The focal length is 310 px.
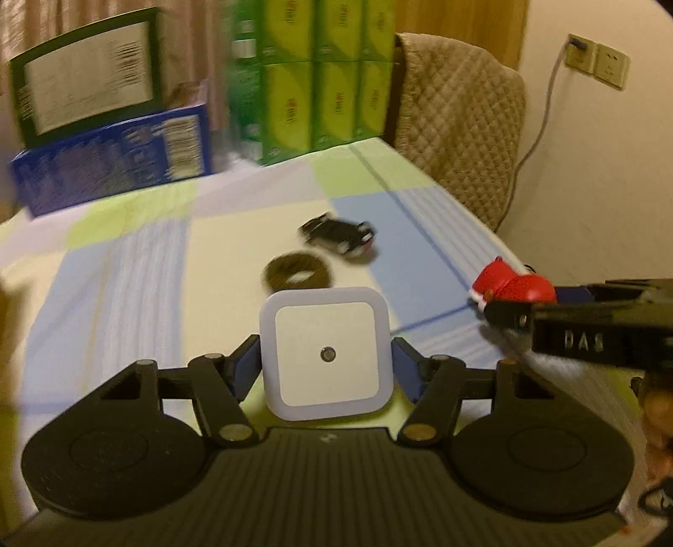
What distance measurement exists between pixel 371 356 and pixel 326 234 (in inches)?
5.44

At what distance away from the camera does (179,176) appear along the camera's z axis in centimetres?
33.8

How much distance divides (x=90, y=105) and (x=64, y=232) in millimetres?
145

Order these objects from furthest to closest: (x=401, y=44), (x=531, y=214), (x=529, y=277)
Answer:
(x=531, y=214)
(x=401, y=44)
(x=529, y=277)

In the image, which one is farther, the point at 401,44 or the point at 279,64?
the point at 401,44

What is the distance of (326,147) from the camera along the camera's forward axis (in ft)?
1.416

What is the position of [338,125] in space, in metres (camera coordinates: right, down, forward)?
(0.015, -0.204, 0.424)

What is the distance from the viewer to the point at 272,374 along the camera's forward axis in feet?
0.431

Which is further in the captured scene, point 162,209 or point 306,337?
point 162,209

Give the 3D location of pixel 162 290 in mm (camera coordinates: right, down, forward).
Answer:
(-128, 19, 218)

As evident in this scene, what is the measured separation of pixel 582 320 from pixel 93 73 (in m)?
0.446

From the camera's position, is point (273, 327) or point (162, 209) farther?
point (162, 209)

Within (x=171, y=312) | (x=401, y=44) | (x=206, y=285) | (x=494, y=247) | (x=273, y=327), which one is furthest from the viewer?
(x=401, y=44)

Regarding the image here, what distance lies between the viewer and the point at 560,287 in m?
0.182

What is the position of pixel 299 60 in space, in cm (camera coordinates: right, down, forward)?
(-3.5, -24.9, 32.1)

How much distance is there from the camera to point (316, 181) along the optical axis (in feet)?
1.172

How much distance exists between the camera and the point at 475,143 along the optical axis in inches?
24.63

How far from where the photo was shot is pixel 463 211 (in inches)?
13.13

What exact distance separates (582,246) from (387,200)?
60.5 cm

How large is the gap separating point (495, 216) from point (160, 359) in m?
0.854

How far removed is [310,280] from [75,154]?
0.317 metres

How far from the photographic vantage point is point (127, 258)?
0.239m

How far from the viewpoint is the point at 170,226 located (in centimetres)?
27.6
